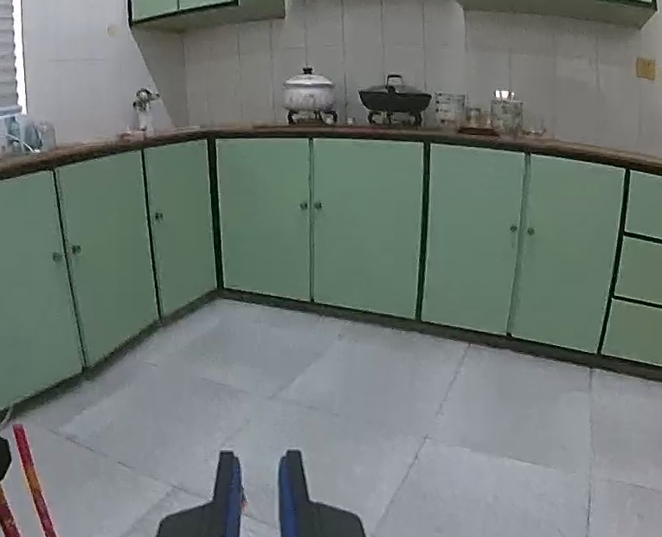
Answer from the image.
<question>how far away is the spot at (65,267) from the camera in this shot
(A) 3.31 metres (B) 1.53 metres (C) 0.71 metres</question>
<answer>(B) 1.53 metres</answer>
<question>how far away is the spot at (588,15) from the camera in this shot
(A) 2.96 metres (B) 4.82 metres (C) 1.82 metres</question>
<answer>(C) 1.82 metres</answer>
<question>Which is nearer to us in this shot, the spot at (105,10) or the spot at (249,380)?
(A) the spot at (249,380) (B) the spot at (105,10)</question>
<answer>(A) the spot at (249,380)</answer>
<question>Give me the range from the camera to the spot at (375,501).
(A) 1.89 metres (B) 3.07 metres (C) 1.17 metres</question>
<answer>(C) 1.17 metres</answer>
<question>The spot at (109,58) — depth?
(A) 0.56 metres (B) 2.25 metres (C) 0.28 metres (D) 1.12 metres</question>
<answer>(B) 2.25 metres</answer>
<question>Range to the spot at (448,386)?
(A) 1.68 metres (B) 2.84 metres</question>
<answer>(A) 1.68 metres</answer>
<question>Using depth, how far is the spot at (375,501) from the spot at (109,58)?
(A) 4.15 metres (B) 1.20 metres (C) 2.23 metres (D) 0.64 metres</question>
<answer>(C) 2.23 metres</answer>
